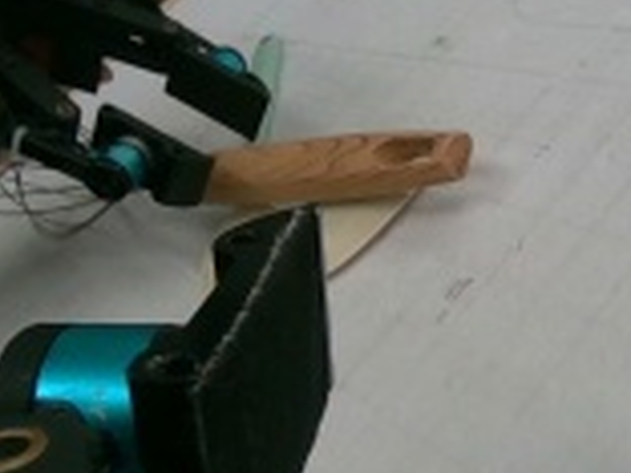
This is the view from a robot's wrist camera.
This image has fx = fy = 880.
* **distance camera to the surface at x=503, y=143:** 27.9 cm
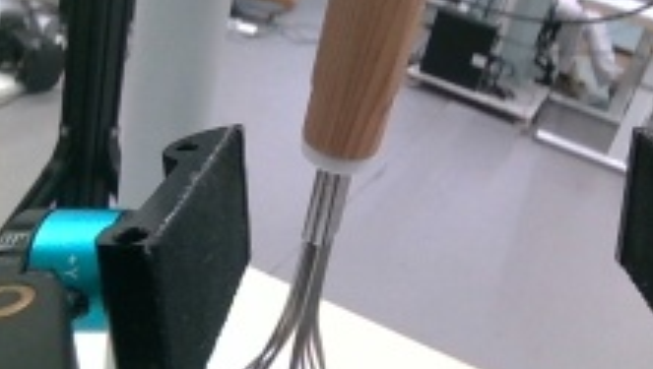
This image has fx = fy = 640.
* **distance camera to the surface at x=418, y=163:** 232.2 cm
